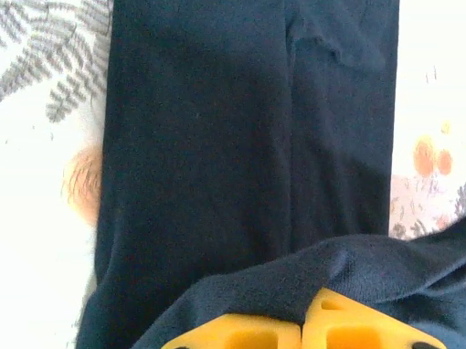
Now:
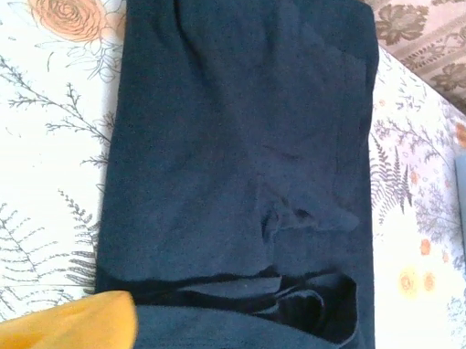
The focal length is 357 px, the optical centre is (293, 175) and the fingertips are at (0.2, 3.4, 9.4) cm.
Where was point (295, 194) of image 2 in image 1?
[323, 7]
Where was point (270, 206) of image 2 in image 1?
[296, 10]
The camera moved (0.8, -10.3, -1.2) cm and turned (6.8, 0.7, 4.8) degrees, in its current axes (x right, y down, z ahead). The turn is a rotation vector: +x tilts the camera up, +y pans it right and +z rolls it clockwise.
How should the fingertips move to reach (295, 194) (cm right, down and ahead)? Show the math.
Same point in image 1: (323, 7)
Lens distortion: small
Corrected for the turn = (323, 7) rotated by (-6.8, -0.7, -4.8) degrees = (306, 55)
Disparity in y = 55 − 194 = -139 px
Pixels from centre = 55 − 175 = -120 px
Depth = (focal length × move down − pixels from centre × move ahead) ÷ disparity = (357 × (-10.3) − (-120) × (-1.2)) ÷ (-139) = (-3677.1 − 144) ÷ (-139) = -3821.1 ÷ (-139) = 27.5 cm
Right of the camera = (x − centre x) × depth ÷ focal length = (295 − 293) × 27.5 ÷ 357 = 0.2 cm
Down from the camera = (y − centre y) × depth ÷ focal length = (194 − 175) × 27.5 ÷ 357 = 1.5 cm
From the fingertips = (right, down, depth) − fingertips = (0.2, 1.5, 27.5) − (0.2, 3.4, 9.4) = (0.0, -1.9, 18.1) cm
Would closing now pinch that exact spot? no
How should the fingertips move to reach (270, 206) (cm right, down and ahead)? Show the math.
Same point in image 1: (296, 10)
Lens distortion: small
Corrected for the turn = (296, 10) rotated by (-6.8, -0.7, -4.8) degrees = (280, 59)
Disparity in y = 59 − 206 = -147 px
Pixels from centre = 59 − 175 = -116 px
Depth = (focal length × move down − pixels from centre × move ahead) ÷ disparity = (357 × (-10.3) − (-116) × (-1.2)) ÷ (-147) = (-3677.1 − 139.2) ÷ (-147) = -3816.3 ÷ (-147) = 26.0 cm
Right of the camera = (x − centre x) × depth ÷ focal length = (270 − 293) × 26.0 ÷ 357 = -1.7 cm
Down from the camera = (y − centre y) × depth ÷ focal length = (206 − 175) × 26.0 ÷ 357 = 2.3 cm
From the fingertips = (right, down, depth) − fingertips = (-1.7, 2.3, 26.0) − (0.2, 3.4, 9.4) = (-1.9, -1.1, 16.6) cm
Would closing now pinch that exact spot? no
